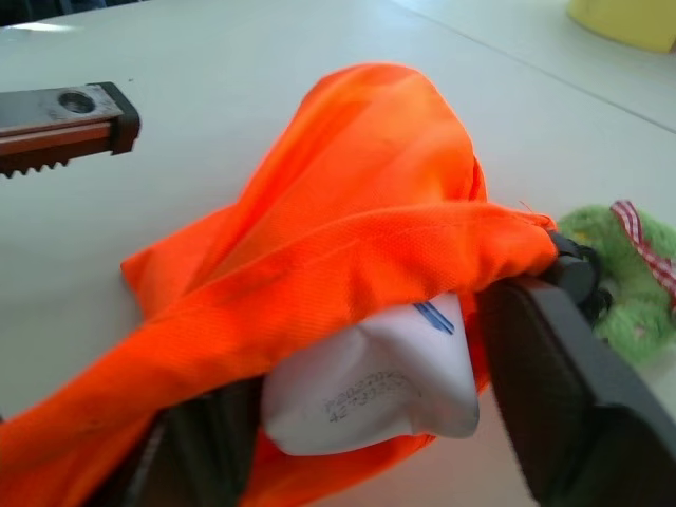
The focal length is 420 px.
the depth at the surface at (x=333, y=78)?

12.4 cm

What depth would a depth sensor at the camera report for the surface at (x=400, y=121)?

10.4 cm

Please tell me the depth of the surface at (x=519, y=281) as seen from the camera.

7.4 cm

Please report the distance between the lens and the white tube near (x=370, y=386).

7.2 cm

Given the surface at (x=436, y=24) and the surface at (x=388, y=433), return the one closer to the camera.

the surface at (x=388, y=433)

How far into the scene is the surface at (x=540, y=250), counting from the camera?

7.6 cm

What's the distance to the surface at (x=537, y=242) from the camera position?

7.6 cm

